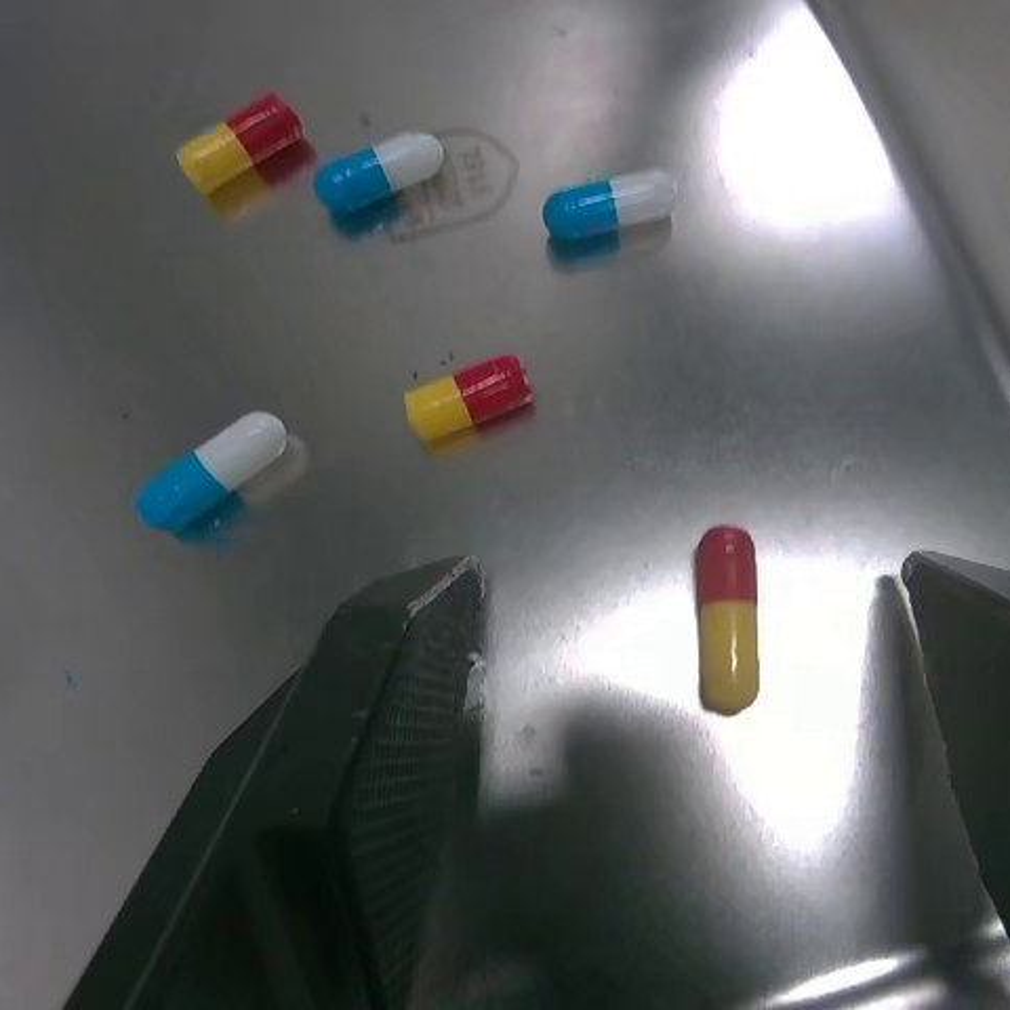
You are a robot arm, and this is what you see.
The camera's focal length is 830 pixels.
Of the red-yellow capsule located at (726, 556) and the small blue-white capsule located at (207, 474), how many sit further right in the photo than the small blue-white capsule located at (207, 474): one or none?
one
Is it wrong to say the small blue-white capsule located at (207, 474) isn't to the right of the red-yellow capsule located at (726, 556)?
no
